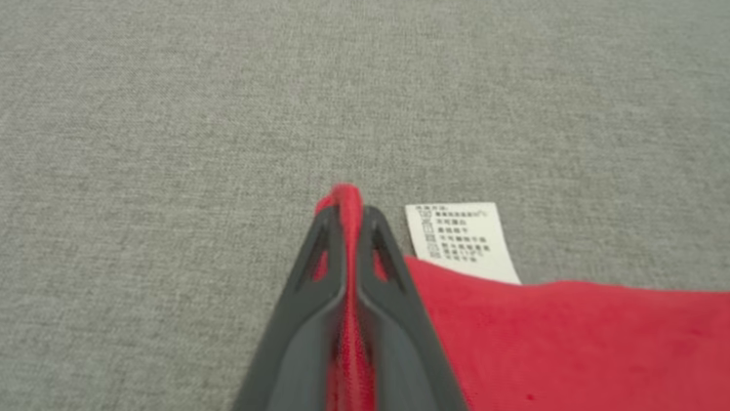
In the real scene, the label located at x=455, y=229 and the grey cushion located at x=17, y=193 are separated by 13.3 centimetres, point to point.
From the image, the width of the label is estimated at 2.5 centimetres.
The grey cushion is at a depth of 14.5 centimetres.
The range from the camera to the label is 13.4 centimetres.
